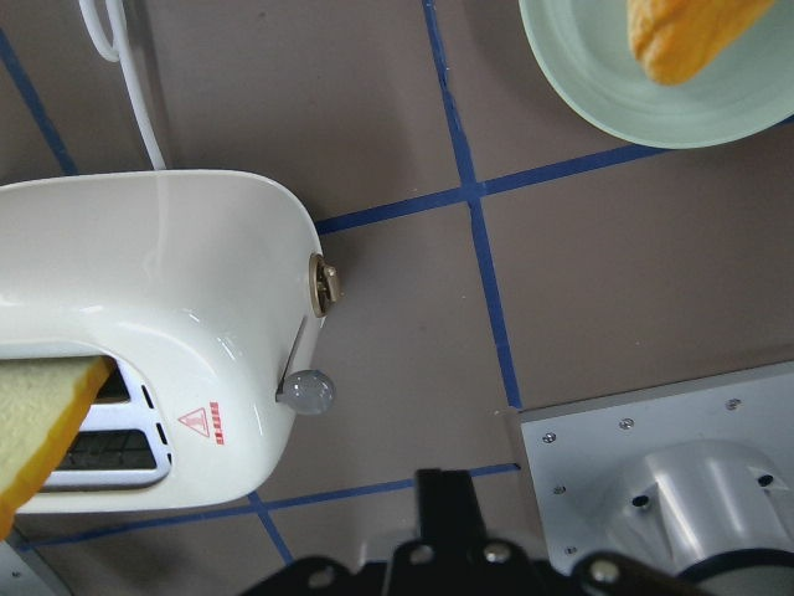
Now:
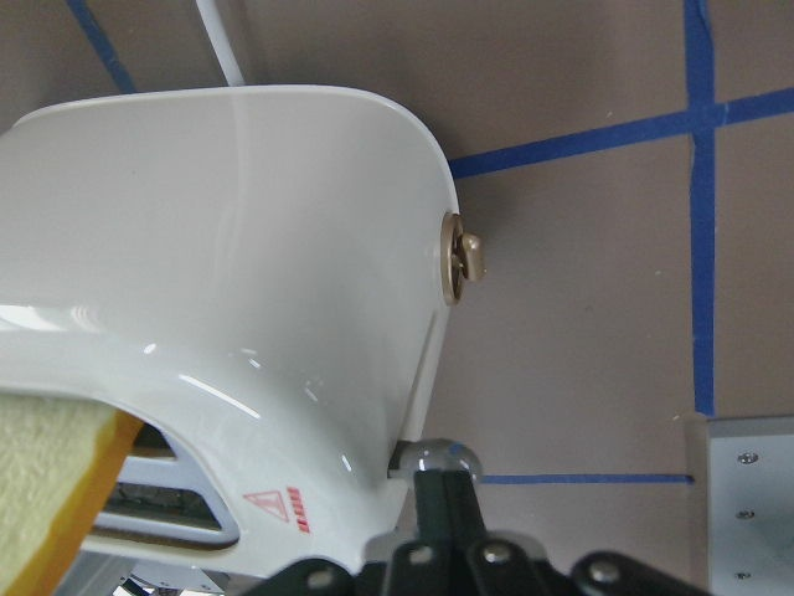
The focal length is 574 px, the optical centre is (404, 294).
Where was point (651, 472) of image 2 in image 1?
[488, 463]
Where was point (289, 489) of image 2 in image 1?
[211, 404]
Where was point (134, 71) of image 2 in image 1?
[79, 160]
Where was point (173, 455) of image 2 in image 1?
[128, 397]
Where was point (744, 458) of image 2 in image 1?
[547, 438]
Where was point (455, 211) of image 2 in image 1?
[319, 252]
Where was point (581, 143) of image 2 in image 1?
[400, 208]
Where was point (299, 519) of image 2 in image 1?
[217, 432]
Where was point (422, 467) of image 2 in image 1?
[297, 392]
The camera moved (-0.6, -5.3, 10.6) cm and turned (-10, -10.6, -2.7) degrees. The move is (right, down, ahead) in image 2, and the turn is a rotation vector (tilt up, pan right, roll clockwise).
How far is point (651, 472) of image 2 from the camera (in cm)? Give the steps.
Match in image 1: (488, 463)
Lens distortion: small
Corrected for the turn = (488, 463) rotated by (10, 10.6, 2.7) degrees = (590, 369)
Disparity in y = 369 - 472 = -103 px
Pixels from centre = 369 - 294 = 75 px
Depth = (focal length * move down - pixels from centre * move ahead) / disparity = (574 * (-5.3) - 75 * 10.6) / (-103) = (-3042.2 - 795) / (-103) = -3837.2 / (-103) = 37.3 cm
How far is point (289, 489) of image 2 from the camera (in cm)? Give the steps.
Match in image 1: (211, 404)
Lens distortion: small
Corrected for the turn = (211, 404) rotated by (10, 10.6, 2.7) degrees = (323, 294)
Disparity in y = 294 - 489 = -195 px
Pixels from centre = 294 - 294 = 0 px
Depth = (focal length * move down - pixels from centre * move ahead) / disparity = (574 * (-5.3) - 0 * 10.6) / (-195) = (-3042.2 - 0) / (-195) = -3042.2 / (-195) = 15.6 cm
